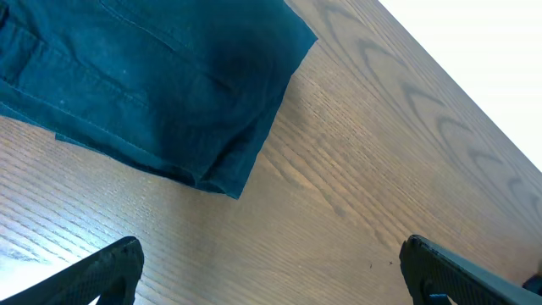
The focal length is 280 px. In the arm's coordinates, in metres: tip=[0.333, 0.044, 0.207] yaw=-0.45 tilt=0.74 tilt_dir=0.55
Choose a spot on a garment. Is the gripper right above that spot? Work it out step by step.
Garment: pixel (149, 77)
Where the gripper would land: (179, 212)
Error right in the picture ≈ -0.041 m
Error up in the picture ≈ 0.124 m
Picture right, in the arm's axes = (cos(yaw), sin(yaw)) = (cos(-0.45), sin(-0.45)) = (0.900, -0.435)
Picture up, in the arm's axes = (-sin(yaw), cos(yaw)) = (0.435, 0.900)
Move = error right × picture right + error up × picture up = -0.041 × (0.900, -0.435) + 0.124 × (0.435, 0.900) = (0.017, 0.129) m
Goal = tip + move = (0.333, 0.044) + (0.017, 0.129) = (0.350, 0.173) m
Length of the move = √(0.017² + 0.129²) = 0.130 m
Lined up (within 0.02 m)? 0.130 ≥ 0.02, so no
